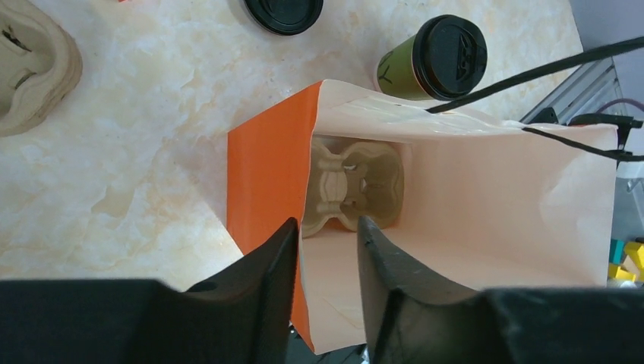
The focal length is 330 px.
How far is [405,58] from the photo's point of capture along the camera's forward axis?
0.36 metres

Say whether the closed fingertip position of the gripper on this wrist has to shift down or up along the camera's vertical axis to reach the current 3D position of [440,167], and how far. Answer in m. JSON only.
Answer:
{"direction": "up", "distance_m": 0.036}

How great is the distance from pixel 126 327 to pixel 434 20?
1.263 ft

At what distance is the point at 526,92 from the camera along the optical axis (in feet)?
1.85

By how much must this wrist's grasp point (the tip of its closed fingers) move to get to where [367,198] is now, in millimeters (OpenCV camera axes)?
(52, 2, 284)

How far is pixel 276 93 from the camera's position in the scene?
387 mm

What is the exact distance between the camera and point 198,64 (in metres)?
0.35

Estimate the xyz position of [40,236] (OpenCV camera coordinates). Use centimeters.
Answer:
(-27.0, 5.1, 30.6)

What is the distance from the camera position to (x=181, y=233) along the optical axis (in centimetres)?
35.6

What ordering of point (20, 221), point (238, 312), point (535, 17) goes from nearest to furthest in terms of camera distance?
1. point (238, 312)
2. point (20, 221)
3. point (535, 17)

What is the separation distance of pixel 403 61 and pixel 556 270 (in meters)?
0.25

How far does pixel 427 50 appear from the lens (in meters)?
0.34

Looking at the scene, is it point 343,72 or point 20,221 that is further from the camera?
point 343,72

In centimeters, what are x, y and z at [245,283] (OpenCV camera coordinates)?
(-1.9, 2.3, 7.5)

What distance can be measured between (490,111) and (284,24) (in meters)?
0.36

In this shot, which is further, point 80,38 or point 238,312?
point 80,38

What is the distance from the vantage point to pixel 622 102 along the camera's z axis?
2.236 feet

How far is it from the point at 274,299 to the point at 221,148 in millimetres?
314

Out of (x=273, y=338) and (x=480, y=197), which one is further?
(x=480, y=197)

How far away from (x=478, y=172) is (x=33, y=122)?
1.264 ft

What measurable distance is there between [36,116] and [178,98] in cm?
12.3

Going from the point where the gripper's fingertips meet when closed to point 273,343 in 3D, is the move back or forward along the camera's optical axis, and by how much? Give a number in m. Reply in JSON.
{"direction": "back", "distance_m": 0.067}

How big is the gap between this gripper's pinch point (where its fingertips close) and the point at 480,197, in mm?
227

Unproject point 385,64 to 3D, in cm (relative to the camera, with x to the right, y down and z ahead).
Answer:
(7.2, -14.7, 40.7)

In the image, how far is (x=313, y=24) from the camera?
15.71 inches

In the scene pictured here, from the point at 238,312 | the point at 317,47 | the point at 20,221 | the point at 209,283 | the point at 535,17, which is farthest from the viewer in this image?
the point at 535,17

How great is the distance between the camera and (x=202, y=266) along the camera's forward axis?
0.37m
